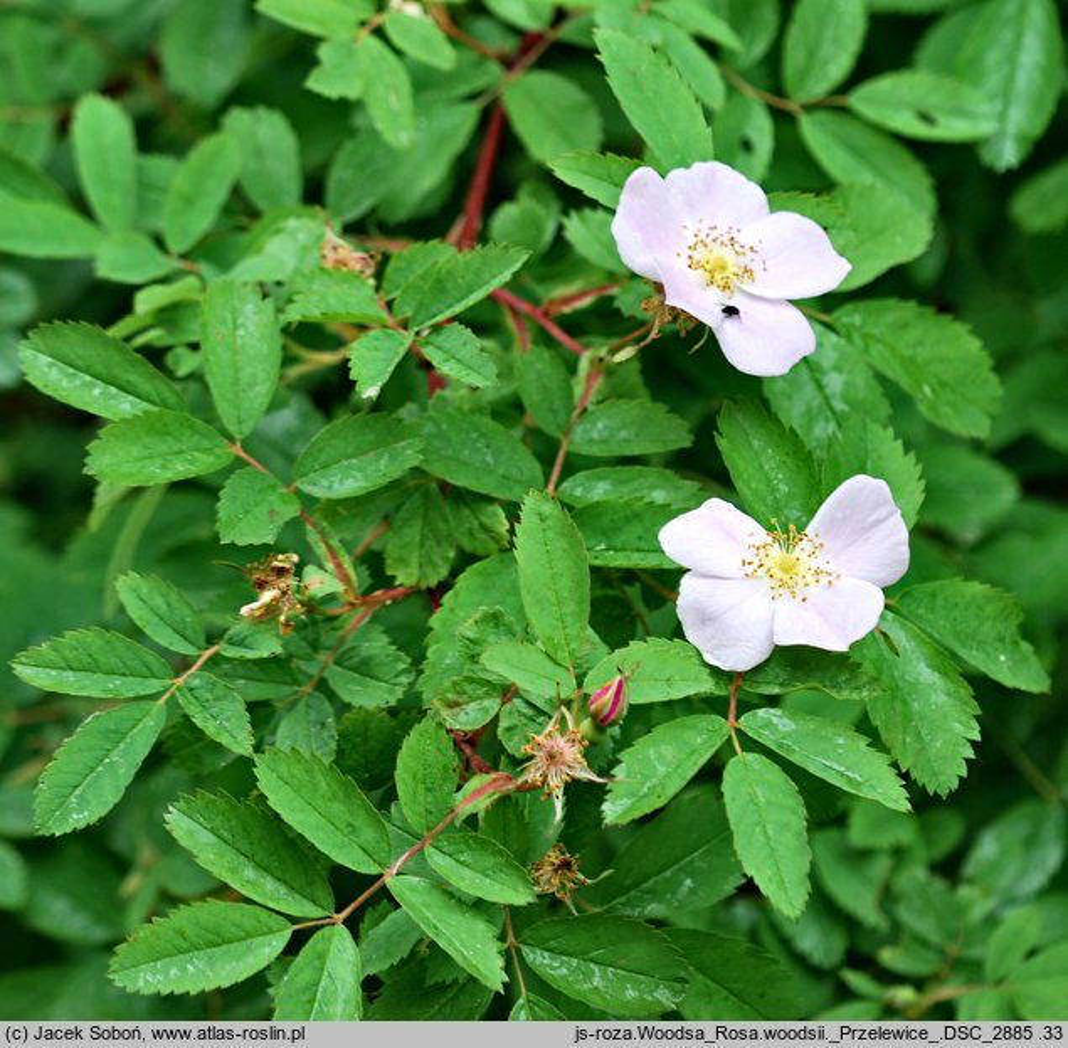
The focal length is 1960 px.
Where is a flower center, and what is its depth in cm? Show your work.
Location: (789, 562)
Opposite edges: (747, 550), (838, 577)
Span in pixels = √((838 − 747)² + (577 − 550)²) = 95 px
Real span ≈ 1.6 cm
Distance from the camera = focal length × real span / span in pixels = 1960 × 1.6 / 95 = 33.0 cm
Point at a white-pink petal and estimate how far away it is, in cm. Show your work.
Location: (863, 530)
Opposite edges: (840, 485), (888, 584)
Span in pixels = √((888 − 840)² + (584 − 485)²) = 110 px
Real span ≈ 1.9 cm
Distance from the camera = focal length × real span / span in pixels = 1960 × 1.9 / 110 = 33.9 cm
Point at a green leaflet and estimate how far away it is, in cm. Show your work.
Location: (920, 703)
Opposite edges: (883, 613), (952, 788)
Span in pixels = √((952 − 883)² + (788 − 613)²) = 188 px
Real span ≈ 3.3 cm
Distance from the camera = focal length × real span / span in pixels = 1960 × 3.3 / 188 = 34.4 cm
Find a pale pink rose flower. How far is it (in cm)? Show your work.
Location: (786, 574)
Opposite edges: (678, 603), (907, 542)
Span in pixels = √((907 − 678)² + (603 − 542)²) = 237 px
Real span ≈ 4.1 cm
Distance from the camera = focal length × real span / span in pixels = 1960 × 4.1 / 237 = 33.9 cm
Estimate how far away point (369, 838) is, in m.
0.329
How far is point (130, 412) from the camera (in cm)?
36.2
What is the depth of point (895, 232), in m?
0.388
